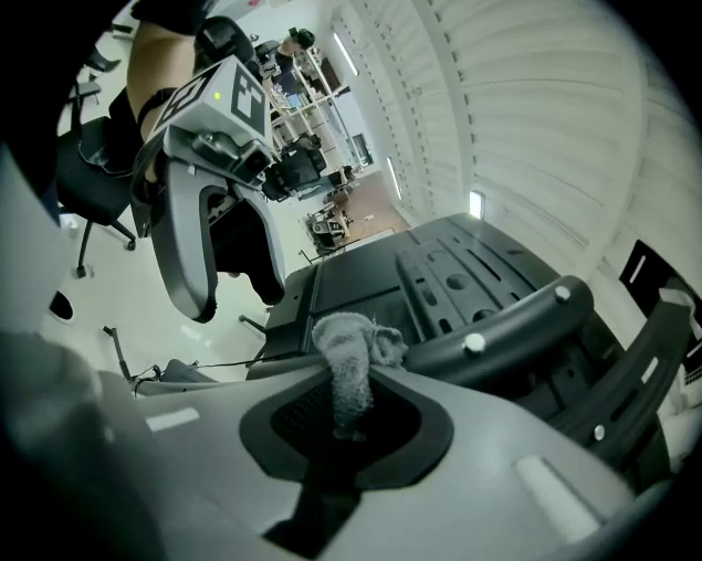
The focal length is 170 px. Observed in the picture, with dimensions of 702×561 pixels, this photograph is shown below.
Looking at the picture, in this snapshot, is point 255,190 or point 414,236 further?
point 414,236

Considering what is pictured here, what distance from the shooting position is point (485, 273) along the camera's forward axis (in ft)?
0.606

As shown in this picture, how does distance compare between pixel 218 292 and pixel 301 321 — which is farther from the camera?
pixel 218 292

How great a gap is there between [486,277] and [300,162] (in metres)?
2.668

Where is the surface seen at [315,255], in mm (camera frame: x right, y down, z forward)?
(-800, -563, 3703)

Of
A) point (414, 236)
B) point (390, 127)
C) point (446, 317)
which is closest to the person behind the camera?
point (446, 317)

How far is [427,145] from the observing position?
7.852 ft

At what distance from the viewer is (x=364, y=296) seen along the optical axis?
1.236 feet

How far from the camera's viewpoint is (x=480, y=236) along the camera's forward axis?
366mm

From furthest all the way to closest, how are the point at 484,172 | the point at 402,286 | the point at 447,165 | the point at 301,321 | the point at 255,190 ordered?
the point at 447,165 > the point at 484,172 > the point at 301,321 > the point at 402,286 > the point at 255,190

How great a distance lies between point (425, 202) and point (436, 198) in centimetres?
53.5

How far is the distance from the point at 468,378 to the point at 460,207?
3025 millimetres

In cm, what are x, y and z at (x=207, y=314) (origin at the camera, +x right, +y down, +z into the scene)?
(-7.2, 1.7, 6.7)

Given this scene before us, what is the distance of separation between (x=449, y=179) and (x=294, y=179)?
246.7cm

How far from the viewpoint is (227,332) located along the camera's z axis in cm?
119.3

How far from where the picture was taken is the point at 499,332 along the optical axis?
9.2 centimetres

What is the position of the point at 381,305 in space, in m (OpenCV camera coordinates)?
(0.064, 0.051, 0.337)

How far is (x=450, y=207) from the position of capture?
8.663ft

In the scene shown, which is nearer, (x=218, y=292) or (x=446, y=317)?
(x=446, y=317)

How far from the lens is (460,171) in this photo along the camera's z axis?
169.0cm

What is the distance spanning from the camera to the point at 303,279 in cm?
48.2

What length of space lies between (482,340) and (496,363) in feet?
0.065

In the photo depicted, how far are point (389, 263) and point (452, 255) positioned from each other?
0.204 m
